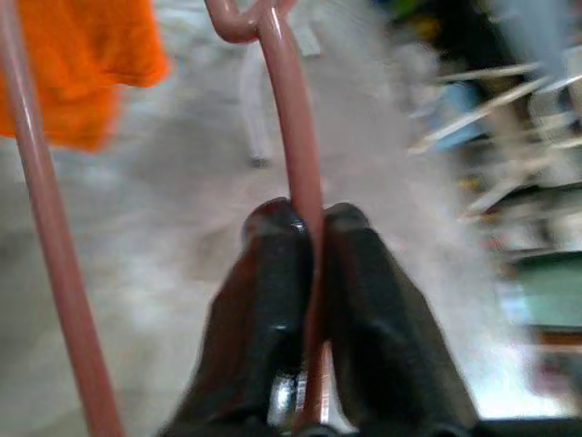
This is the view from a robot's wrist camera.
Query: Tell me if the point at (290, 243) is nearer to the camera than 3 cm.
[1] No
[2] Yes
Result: [1] No
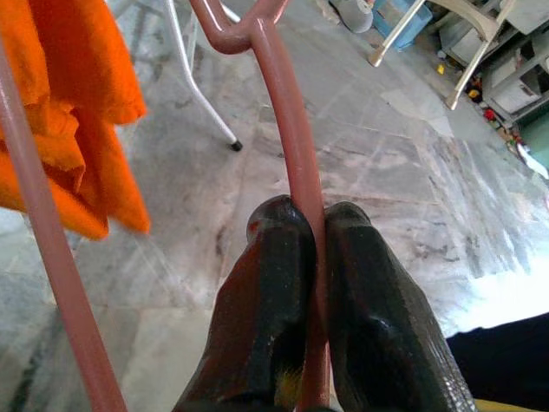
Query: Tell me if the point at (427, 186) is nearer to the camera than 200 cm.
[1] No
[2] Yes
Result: [2] Yes
